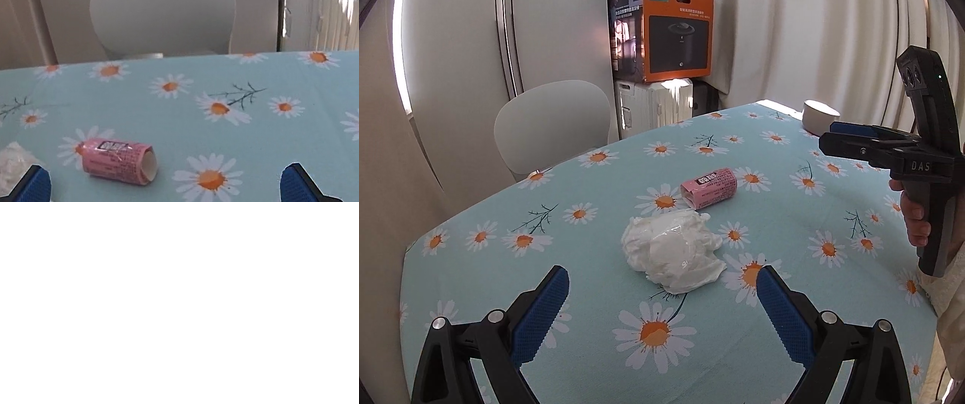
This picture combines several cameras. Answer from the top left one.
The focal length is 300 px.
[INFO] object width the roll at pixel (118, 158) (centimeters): 3.6
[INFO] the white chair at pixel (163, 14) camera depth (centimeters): 78.7
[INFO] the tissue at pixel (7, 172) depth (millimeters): 216
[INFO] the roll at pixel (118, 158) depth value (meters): 0.249
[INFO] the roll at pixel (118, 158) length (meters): 0.070
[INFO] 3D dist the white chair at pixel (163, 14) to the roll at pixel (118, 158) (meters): 0.595
